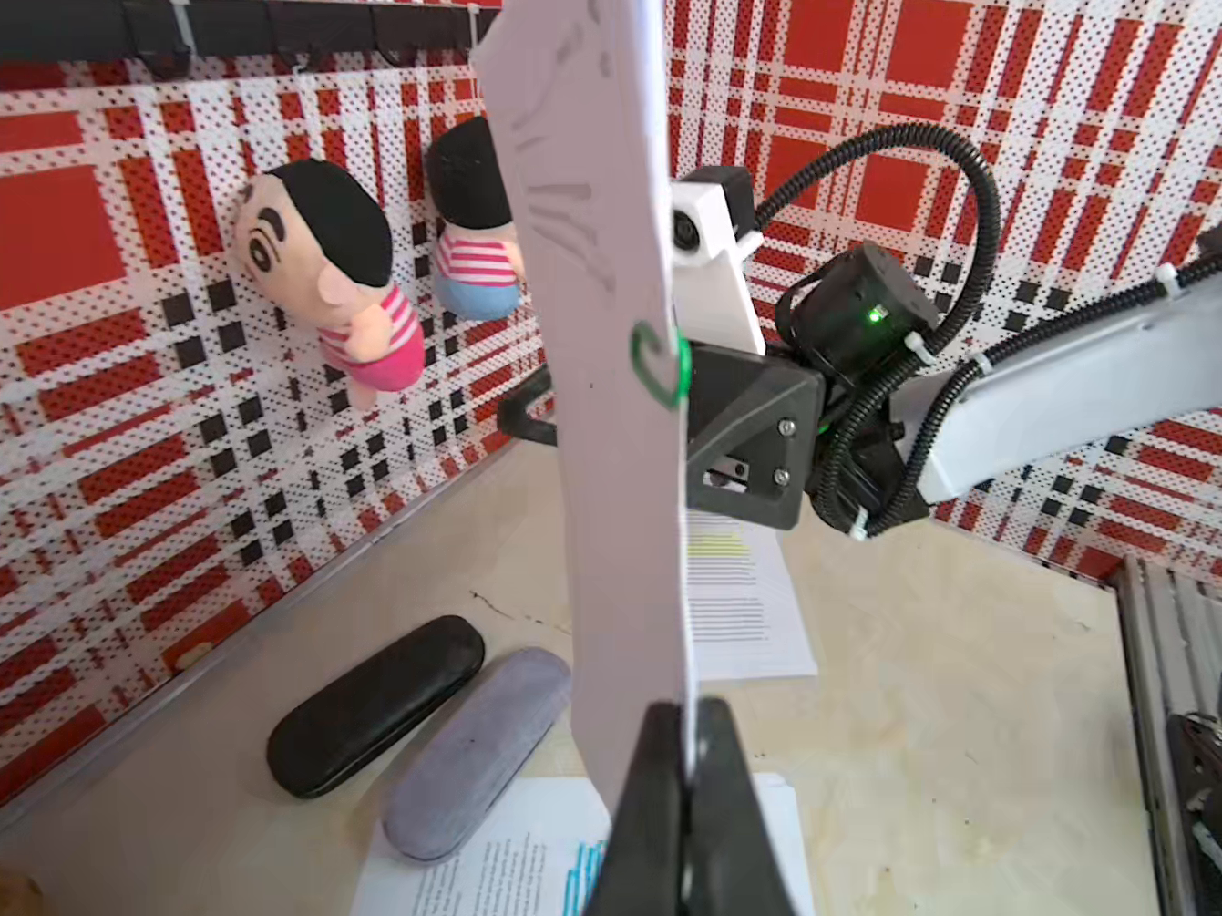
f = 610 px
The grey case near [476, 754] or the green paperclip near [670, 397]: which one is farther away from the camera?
the grey case
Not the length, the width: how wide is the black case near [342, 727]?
0.064 m
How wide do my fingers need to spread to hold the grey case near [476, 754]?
0.063 m
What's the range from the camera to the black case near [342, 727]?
0.452 m
